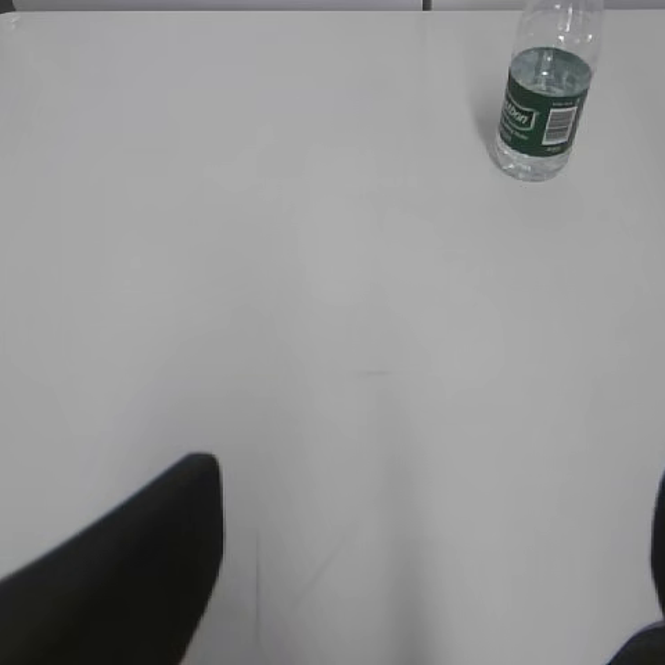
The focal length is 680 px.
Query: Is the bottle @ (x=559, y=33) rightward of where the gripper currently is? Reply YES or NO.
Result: YES
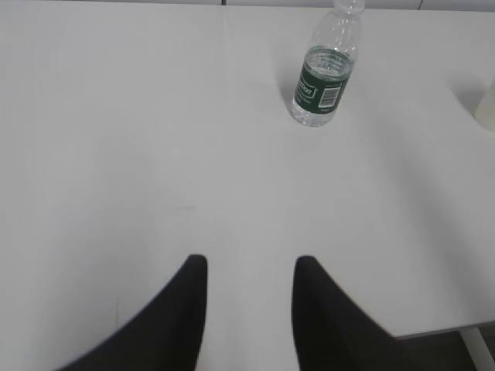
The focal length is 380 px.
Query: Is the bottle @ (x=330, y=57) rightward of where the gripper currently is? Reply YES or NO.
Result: YES
